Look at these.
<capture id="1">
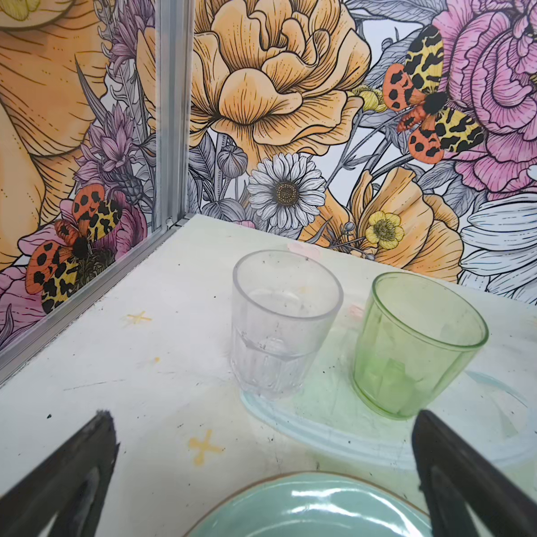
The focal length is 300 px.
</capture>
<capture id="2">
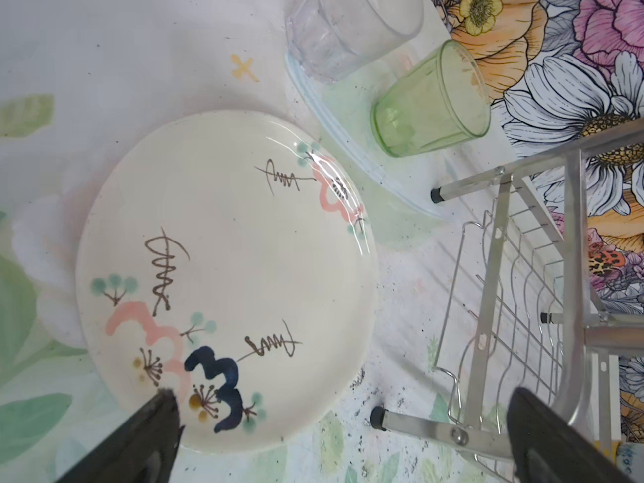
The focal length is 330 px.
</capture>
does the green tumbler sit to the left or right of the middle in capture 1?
Right.
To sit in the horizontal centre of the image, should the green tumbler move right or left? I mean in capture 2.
Left.
